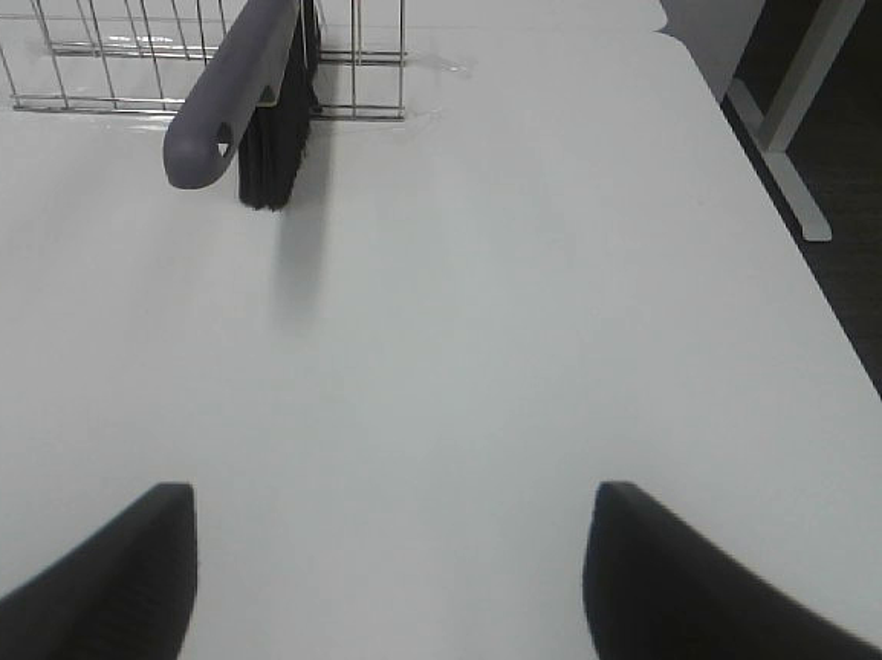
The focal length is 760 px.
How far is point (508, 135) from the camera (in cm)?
59.4
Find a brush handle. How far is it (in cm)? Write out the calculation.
Location: (242, 77)
Opposite edges: (202, 72), (256, 107)
Apparent size = √((256 - 202)² + (107 - 72)²) = 64 px
Physical size ≈ 3.1 cm
Distance = focal length · physical size / apparent size = 760 · 3.1 / 64 = 36.8 cm
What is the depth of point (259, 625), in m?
0.342
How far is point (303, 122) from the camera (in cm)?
57.3
